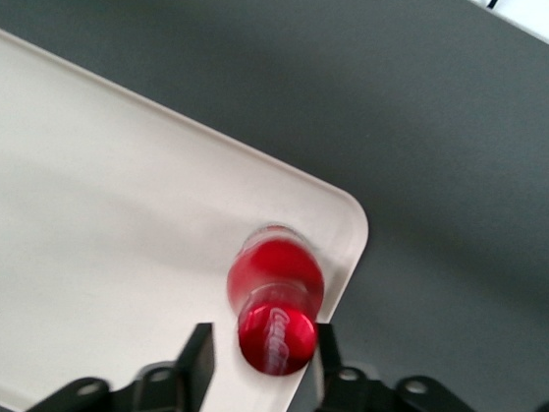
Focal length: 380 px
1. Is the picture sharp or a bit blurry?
The picture is a bit soft and blurry rather than crisp.
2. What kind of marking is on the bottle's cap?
The cap has pale, curly script-like lettering on it.
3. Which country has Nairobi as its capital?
Nairobi is the capital of Kenya.
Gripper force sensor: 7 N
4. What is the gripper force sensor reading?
7 N
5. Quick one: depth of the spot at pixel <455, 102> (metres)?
around 0.310 m
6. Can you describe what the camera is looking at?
The camera looks down at a red bottle standing near the corner of a pale tray. The tray rests on a dark grey surface, and two black gripper fingers reach in from the bottom edge.
